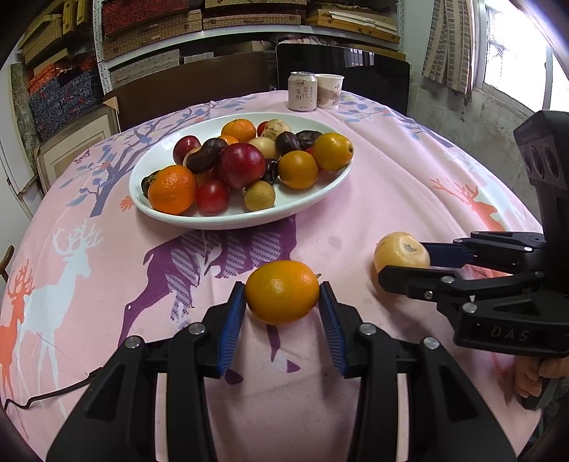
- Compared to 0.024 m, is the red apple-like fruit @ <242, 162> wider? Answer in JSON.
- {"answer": true}
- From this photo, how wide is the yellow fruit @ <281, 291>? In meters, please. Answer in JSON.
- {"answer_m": 0.038}
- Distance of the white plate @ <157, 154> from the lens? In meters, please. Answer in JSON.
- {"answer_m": 0.242}
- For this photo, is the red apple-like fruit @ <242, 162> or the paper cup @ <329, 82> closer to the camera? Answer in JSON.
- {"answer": "red apple-like fruit"}
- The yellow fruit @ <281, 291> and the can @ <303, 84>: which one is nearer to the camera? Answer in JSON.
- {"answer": "yellow fruit"}
